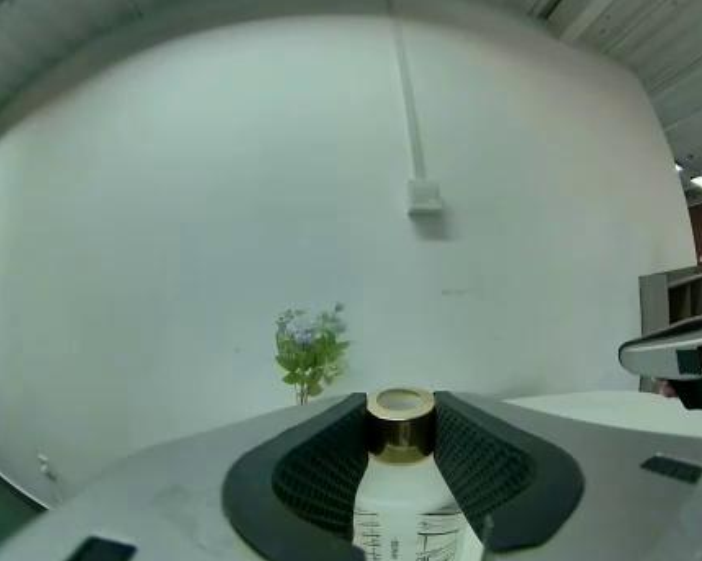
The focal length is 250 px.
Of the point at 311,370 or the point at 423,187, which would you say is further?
the point at 423,187

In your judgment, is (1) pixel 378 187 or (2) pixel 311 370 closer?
(2) pixel 311 370

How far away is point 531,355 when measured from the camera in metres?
0.599

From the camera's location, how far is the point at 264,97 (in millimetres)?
651

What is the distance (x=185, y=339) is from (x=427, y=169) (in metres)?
0.801

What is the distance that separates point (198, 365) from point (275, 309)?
0.856 ft

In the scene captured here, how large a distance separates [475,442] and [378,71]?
0.951 m

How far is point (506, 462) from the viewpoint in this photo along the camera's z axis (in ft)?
0.185

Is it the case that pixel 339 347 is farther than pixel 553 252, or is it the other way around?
pixel 553 252

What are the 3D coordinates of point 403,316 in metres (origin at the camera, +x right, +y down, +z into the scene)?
(0.131, 0.092, 0.610)

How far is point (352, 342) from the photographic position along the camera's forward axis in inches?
23.83

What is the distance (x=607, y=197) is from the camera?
64.1 cm

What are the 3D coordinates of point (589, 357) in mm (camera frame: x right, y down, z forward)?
(809, 279, 595)

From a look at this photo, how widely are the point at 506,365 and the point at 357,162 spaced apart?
0.712 metres

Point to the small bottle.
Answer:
[408,514]

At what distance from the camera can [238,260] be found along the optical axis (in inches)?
24.28

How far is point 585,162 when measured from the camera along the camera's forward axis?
65.0 cm

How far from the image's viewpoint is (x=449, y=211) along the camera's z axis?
24.79 inches
